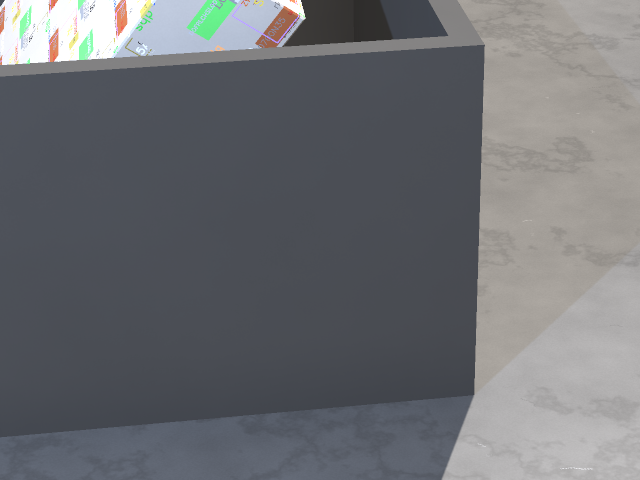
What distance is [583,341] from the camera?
0.763 metres

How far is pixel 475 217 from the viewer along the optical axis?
68.1cm

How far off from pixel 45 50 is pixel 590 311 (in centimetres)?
29.5

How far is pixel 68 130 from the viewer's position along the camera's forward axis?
63.9 centimetres

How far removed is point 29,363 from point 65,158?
0.099 metres

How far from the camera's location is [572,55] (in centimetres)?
109.4

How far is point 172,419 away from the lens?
2.326 feet

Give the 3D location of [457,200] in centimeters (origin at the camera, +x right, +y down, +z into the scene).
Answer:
(5.9, -1.7, 67.6)

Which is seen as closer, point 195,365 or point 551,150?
point 195,365

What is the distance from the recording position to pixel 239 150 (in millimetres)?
652

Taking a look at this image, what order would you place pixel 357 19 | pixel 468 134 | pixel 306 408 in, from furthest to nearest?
pixel 357 19 → pixel 306 408 → pixel 468 134

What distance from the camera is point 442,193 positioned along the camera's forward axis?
2.210 ft

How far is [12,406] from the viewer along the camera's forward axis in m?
0.695

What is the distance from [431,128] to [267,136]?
68mm

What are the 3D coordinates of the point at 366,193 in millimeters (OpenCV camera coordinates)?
(20, -20, 669)

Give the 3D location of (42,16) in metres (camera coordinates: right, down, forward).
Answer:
(-0.138, -0.111, 0.788)

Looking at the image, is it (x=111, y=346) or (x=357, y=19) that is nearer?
(x=111, y=346)

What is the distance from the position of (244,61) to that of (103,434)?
184 mm

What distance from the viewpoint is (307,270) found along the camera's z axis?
68.3 centimetres

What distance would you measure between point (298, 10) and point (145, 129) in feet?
0.277

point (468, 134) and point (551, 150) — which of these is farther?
point (551, 150)

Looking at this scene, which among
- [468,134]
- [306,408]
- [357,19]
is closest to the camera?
[468,134]

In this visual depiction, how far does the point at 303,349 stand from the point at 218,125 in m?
0.115
